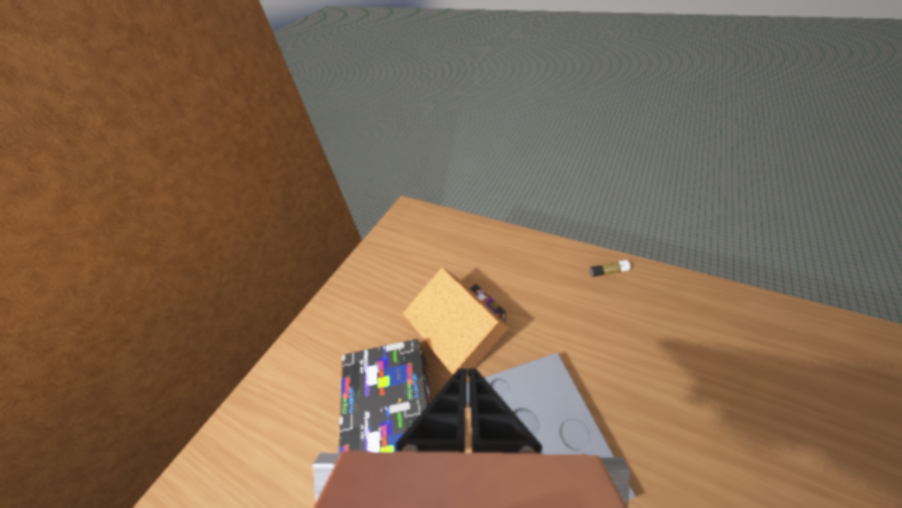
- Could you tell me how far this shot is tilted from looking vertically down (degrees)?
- approx. 41 deg
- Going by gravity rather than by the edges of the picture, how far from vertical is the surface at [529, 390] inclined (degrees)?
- approx. 90 deg
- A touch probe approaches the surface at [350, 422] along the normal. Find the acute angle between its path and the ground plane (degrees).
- approx. 90 deg
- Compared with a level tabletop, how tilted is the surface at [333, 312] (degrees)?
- approx. 0 deg
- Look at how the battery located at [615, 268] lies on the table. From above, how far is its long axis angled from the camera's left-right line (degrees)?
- approx. 8 deg
